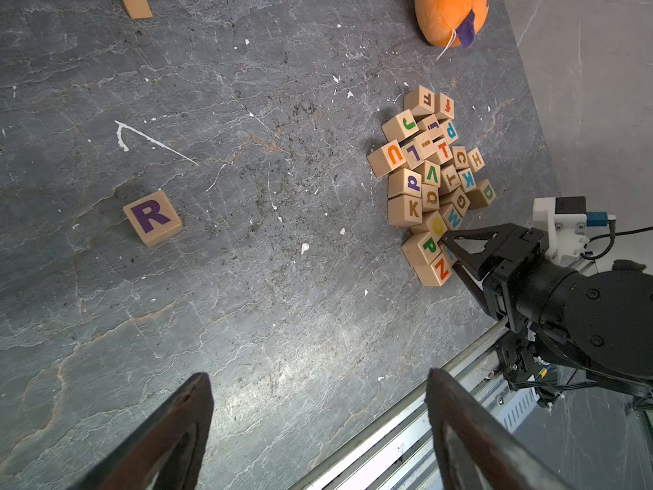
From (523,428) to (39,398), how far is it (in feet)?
1.865

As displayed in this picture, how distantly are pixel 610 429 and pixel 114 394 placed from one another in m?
0.827

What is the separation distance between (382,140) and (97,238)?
0.322 m

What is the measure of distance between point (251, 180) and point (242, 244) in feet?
0.202

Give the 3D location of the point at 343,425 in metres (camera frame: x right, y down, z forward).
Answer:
(0.017, 0.174, 0.290)

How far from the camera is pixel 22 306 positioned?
0.183 meters

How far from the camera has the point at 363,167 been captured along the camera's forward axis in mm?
342

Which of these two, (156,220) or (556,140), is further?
(556,140)

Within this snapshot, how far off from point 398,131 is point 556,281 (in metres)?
0.224

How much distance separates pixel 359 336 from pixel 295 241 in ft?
0.405

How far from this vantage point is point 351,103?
0.345 m

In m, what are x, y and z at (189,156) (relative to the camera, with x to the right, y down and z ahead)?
(-0.126, -0.076, 0.245)

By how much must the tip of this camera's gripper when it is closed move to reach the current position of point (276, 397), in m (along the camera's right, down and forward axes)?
(-0.044, 0.086, 0.164)

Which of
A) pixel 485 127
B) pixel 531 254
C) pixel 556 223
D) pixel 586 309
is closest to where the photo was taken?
pixel 586 309

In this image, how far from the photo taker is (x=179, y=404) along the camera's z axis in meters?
0.080

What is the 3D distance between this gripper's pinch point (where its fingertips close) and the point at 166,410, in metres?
0.047

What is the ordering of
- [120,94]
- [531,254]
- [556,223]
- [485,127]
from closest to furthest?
1. [120,94]
2. [531,254]
3. [556,223]
4. [485,127]

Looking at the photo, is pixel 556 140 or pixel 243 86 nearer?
pixel 243 86

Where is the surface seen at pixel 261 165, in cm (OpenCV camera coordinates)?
(-6.7, -7.7, 27.8)

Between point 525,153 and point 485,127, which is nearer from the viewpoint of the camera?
point 485,127

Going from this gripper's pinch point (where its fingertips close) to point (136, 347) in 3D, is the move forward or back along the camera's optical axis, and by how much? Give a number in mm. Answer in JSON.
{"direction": "forward", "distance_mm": 115}

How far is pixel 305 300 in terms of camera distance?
0.935 feet

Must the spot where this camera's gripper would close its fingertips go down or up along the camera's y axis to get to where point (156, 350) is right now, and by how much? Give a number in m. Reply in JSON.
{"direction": "down", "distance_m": 0.031}

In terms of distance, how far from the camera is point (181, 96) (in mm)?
247

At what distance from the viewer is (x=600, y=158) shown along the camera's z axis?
581mm

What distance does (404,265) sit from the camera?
0.356 meters

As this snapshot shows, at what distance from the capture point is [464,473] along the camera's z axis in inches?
2.85
